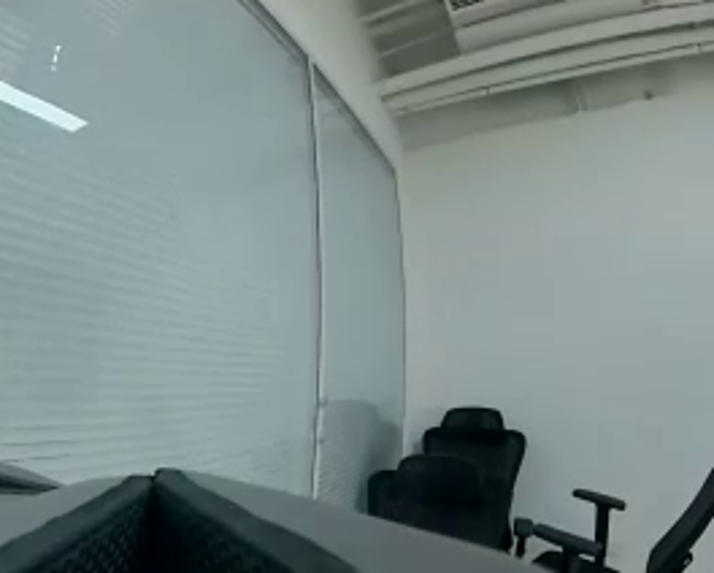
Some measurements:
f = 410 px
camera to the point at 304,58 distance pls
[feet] about 4.6ft
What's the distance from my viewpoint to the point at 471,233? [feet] about 8.1ft
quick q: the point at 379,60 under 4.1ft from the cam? no
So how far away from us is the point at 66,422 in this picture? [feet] about 1.5ft
